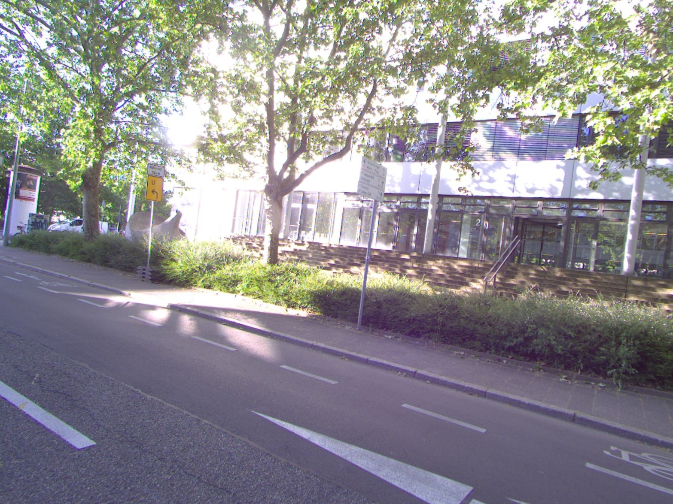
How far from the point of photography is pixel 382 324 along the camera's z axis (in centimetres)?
921

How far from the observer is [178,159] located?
20.4 meters

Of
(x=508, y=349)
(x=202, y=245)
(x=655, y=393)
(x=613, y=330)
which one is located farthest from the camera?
(x=202, y=245)

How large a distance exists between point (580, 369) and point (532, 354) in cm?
82

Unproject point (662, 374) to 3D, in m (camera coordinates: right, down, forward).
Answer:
(5.08, 1.84, 6.28)

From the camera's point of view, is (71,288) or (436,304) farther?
(71,288)

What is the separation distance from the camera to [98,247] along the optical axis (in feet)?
51.9

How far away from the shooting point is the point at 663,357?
6.23 meters

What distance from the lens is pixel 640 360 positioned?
655 centimetres

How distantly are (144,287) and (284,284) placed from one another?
14.0 ft

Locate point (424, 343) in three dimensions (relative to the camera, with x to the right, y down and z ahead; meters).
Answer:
(1.79, 1.79, 8.48)

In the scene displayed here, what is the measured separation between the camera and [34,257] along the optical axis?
17.4m

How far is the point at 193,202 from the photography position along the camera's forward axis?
33.9 m

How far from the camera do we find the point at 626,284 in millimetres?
13507

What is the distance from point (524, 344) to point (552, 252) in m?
48.5

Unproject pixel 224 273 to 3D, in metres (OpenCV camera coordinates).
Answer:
(-3.17, 0.60, 12.25)

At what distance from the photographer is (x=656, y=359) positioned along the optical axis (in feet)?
20.9

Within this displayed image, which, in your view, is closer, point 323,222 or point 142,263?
point 142,263

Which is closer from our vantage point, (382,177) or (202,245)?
(382,177)

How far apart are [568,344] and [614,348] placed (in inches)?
26.6

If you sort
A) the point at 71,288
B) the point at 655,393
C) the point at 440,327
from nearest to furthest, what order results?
the point at 655,393 < the point at 440,327 < the point at 71,288

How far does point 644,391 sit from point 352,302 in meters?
5.77

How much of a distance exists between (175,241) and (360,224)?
1155cm
